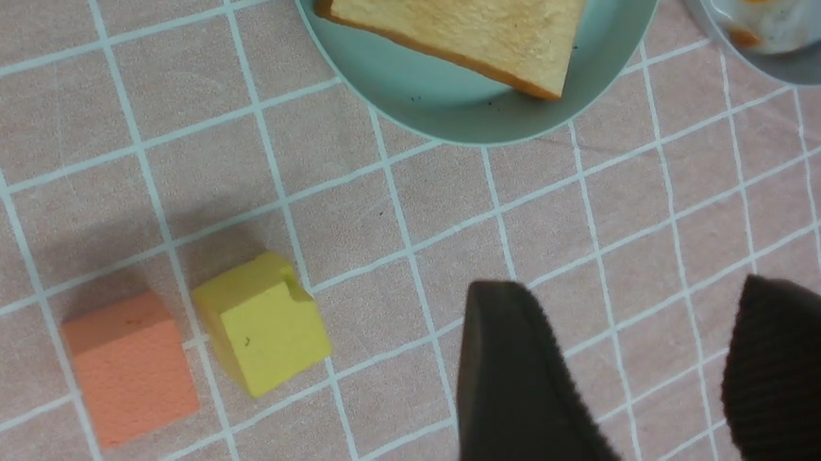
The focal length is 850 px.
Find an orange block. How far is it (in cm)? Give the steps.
Location: (124, 339)
Opposite edges: (80, 387), (182, 349)
Size in the image = √((182 - 80)² + (387 - 349)²) = 109 px
Actual size ≈ 3.5 cm
Distance = focal length · actual size / size in the image = 850 · 3.5 / 109 = 27.3 cm
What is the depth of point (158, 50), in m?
0.318
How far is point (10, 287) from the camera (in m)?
0.304
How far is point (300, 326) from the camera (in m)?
0.314
